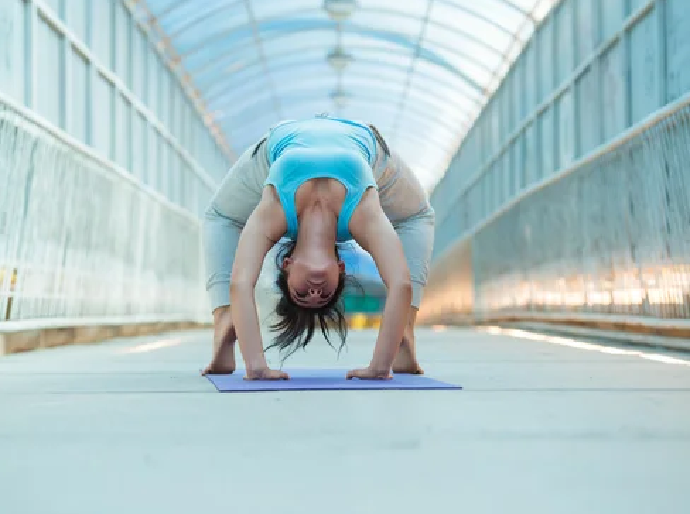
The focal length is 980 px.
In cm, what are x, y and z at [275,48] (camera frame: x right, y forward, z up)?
(-153, 2135, 457)

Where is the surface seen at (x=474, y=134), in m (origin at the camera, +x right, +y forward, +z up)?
(3.15, 23.90, 2.98)

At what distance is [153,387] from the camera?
4181 millimetres

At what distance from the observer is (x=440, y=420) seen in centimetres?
291

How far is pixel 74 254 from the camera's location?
9194mm

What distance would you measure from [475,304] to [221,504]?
18.4 meters

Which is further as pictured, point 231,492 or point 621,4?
point 621,4

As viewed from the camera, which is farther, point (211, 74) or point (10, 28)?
point (211, 74)

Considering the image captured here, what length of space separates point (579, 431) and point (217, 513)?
1.32m

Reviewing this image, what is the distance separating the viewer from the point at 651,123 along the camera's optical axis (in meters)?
7.75

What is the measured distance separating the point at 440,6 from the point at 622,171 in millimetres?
10557

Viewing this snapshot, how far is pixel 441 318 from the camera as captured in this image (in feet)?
86.2

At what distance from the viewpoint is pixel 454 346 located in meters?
9.22

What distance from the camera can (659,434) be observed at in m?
2.52

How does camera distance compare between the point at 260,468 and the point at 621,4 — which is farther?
the point at 621,4

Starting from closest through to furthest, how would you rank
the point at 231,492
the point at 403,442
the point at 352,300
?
the point at 231,492
the point at 403,442
the point at 352,300

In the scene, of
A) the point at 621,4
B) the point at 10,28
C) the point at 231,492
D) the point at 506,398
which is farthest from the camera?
the point at 621,4

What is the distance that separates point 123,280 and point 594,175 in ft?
18.4

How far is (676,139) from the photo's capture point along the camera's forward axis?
7.21 metres

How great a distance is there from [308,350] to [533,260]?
219 inches

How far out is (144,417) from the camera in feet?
9.68

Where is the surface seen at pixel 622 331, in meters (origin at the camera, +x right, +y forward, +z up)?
(2.52, 8.94, -0.67)

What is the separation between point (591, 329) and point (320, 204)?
639 centimetres
